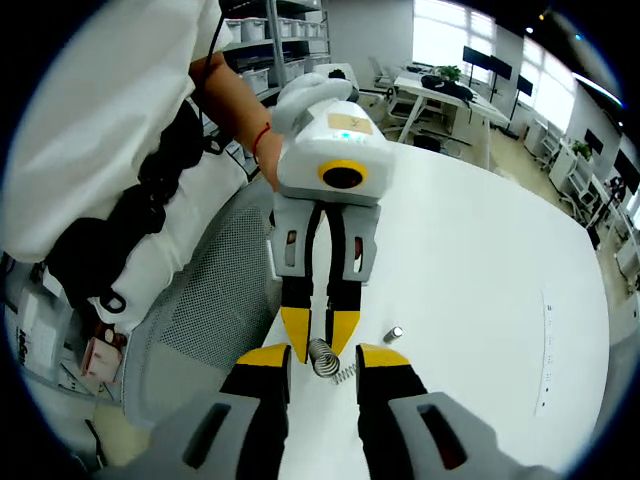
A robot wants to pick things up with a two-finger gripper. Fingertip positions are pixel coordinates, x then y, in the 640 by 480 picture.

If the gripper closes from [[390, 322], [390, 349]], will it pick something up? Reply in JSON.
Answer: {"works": true}

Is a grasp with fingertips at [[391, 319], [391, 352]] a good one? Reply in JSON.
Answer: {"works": true}

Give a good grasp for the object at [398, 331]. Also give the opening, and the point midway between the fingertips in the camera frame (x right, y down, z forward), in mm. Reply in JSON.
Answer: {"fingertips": [[384, 326], [399, 345]], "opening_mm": 37, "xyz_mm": [99, 128, 277]}

